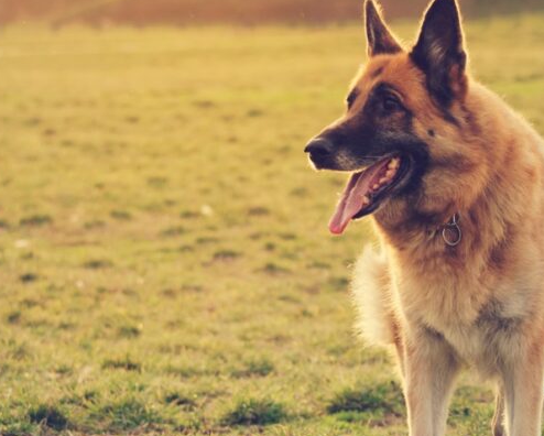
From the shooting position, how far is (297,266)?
10.1 meters

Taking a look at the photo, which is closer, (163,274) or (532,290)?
(532,290)

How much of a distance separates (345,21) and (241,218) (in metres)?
36.7

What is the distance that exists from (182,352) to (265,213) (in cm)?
539

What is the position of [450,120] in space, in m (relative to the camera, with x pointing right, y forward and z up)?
(0.82, 4.45, 0.45)

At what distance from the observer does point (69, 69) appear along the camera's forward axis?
94.3 feet

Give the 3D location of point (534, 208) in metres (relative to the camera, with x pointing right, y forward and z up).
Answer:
(1.23, 4.50, 0.04)

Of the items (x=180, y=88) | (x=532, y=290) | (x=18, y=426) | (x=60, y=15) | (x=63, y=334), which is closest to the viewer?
(x=532, y=290)

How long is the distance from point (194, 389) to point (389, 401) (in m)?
1.32

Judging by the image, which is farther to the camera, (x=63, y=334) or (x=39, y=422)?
(x=63, y=334)

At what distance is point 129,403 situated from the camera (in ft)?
20.4

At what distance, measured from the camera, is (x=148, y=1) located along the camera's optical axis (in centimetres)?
6158

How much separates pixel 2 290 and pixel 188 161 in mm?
6823

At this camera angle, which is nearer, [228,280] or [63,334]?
[63,334]

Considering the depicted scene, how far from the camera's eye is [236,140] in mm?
17123

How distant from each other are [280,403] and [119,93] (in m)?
17.5

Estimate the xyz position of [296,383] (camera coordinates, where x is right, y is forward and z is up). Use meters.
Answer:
(0.17, 6.67, -1.14)

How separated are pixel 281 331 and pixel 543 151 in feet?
11.3

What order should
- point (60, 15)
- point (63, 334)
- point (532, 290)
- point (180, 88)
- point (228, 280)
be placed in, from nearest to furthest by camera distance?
point (532, 290)
point (63, 334)
point (228, 280)
point (180, 88)
point (60, 15)

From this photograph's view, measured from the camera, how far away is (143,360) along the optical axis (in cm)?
714

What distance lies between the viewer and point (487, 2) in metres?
54.4

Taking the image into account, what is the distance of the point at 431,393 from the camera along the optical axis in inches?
182

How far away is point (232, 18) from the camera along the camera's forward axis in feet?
188
